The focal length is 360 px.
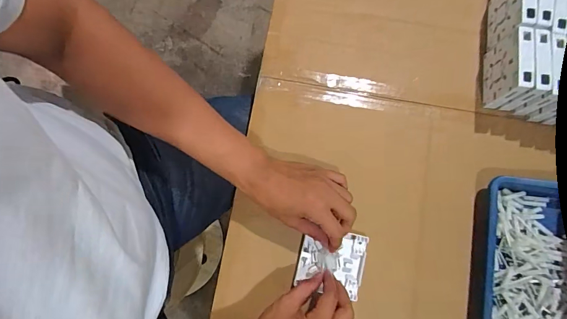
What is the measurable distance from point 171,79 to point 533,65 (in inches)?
17.82

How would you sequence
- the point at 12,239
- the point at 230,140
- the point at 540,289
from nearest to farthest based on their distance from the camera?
the point at 12,239, the point at 230,140, the point at 540,289

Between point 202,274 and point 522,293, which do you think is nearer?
point 522,293

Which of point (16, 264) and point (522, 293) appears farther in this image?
point (522, 293)

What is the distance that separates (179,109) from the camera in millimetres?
387

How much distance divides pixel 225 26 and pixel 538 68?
3.617 feet

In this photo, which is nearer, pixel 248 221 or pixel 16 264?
pixel 16 264

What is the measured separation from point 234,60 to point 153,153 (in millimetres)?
948

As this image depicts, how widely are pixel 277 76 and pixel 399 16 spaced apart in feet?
0.739

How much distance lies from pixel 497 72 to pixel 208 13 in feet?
3.624

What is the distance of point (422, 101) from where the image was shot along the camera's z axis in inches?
21.59

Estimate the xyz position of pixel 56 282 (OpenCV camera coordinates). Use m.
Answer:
(-0.146, 0.079, 0.231)

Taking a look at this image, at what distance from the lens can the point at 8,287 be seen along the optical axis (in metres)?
0.197

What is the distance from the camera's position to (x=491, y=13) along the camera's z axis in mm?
560

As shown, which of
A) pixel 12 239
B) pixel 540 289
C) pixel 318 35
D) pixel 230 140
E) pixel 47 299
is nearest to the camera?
pixel 12 239

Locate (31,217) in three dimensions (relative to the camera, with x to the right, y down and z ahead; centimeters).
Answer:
(-14.8, 3.4, 21.1)

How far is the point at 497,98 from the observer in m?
0.513

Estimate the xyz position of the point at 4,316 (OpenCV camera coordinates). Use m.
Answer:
(-0.153, 0.087, 0.197)

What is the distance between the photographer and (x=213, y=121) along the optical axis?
406mm

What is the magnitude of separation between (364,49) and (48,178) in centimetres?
47.9

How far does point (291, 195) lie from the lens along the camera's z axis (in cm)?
42.9

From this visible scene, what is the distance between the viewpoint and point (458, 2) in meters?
0.587

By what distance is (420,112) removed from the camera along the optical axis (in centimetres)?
54.3
